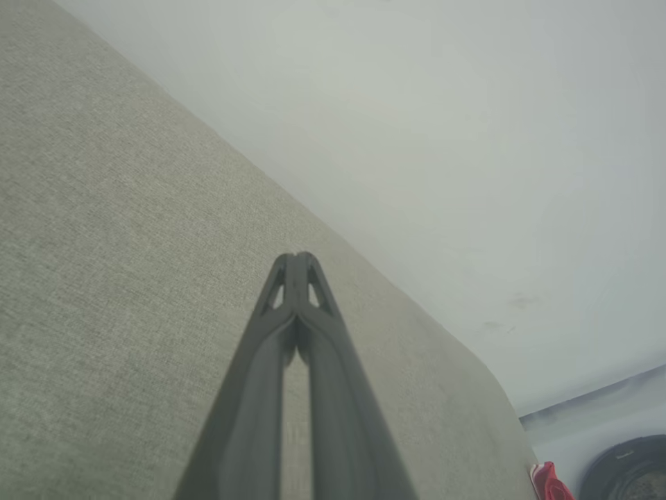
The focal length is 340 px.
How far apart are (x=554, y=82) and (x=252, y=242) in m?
0.56

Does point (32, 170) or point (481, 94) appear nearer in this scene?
point (32, 170)

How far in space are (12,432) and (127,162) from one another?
0.18m

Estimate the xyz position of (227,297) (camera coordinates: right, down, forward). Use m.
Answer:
(-0.076, 0.034, 0.241)

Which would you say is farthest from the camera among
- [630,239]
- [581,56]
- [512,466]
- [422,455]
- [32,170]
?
[630,239]

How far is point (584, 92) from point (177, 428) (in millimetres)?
720

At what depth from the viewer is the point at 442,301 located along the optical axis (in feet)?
2.76

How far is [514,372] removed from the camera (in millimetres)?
1023

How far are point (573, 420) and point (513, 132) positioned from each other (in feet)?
3.17

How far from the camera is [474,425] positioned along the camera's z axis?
0.44 m

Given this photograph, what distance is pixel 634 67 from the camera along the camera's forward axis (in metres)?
0.54

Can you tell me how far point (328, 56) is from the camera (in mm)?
517

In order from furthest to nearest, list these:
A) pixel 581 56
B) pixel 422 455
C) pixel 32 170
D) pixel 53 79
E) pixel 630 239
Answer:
1. pixel 630 239
2. pixel 581 56
3. pixel 422 455
4. pixel 53 79
5. pixel 32 170

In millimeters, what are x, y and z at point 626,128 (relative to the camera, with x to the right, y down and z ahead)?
(511, -212, 600)

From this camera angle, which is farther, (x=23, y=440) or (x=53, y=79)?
(x=53, y=79)

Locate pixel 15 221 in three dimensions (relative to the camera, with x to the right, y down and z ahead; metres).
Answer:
(-0.162, -0.014, 0.158)

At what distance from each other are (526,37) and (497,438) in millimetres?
580

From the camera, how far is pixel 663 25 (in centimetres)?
50.6

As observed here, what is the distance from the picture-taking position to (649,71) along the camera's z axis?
1.793 feet

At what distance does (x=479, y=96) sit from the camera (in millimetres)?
561

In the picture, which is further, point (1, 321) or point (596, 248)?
point (596, 248)

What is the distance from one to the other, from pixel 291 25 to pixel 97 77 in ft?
1.04

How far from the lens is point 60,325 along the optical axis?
15.1cm
